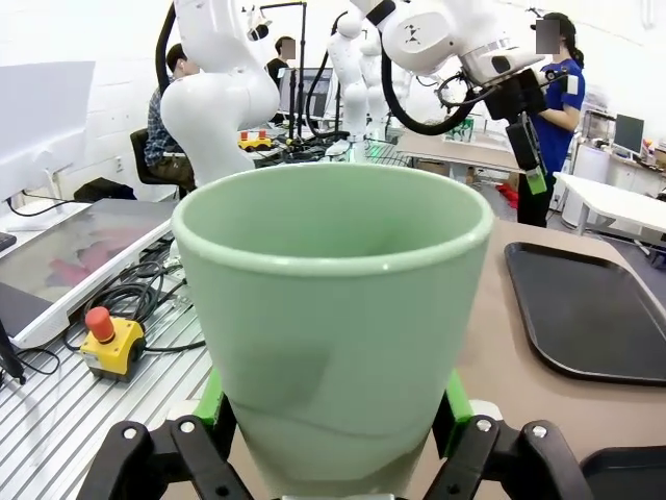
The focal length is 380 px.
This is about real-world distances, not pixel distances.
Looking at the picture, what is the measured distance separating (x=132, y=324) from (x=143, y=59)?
123.31 inches

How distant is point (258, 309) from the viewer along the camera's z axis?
0.066 m

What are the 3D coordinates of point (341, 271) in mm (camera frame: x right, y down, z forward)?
(1, 2, 61)

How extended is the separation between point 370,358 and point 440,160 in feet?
4.902

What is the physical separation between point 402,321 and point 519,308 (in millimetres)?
442

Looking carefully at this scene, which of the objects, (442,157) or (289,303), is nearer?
(289,303)

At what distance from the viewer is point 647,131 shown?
124.33 inches

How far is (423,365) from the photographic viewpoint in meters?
0.077

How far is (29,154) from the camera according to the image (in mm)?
778

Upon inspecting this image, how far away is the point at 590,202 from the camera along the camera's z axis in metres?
1.046

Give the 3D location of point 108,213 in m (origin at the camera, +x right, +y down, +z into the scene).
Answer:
(-0.627, -0.128, 0.911)

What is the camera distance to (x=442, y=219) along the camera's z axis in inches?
4.27

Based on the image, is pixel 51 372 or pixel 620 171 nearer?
pixel 51 372

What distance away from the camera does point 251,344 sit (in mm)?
72

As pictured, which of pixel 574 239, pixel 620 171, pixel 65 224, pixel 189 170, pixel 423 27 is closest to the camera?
pixel 423 27

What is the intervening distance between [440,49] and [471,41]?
0.151 feet

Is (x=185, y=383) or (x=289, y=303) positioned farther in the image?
(x=185, y=383)

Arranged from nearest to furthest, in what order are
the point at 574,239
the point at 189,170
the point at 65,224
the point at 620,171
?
the point at 574,239
the point at 65,224
the point at 189,170
the point at 620,171

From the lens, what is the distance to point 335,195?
12.7 cm

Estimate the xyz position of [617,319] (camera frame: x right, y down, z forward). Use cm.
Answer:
(40.4, 8.6, 42.4)

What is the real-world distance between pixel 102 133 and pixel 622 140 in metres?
4.885

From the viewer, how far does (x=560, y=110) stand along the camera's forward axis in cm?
158.6

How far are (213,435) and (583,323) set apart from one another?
1.594 feet
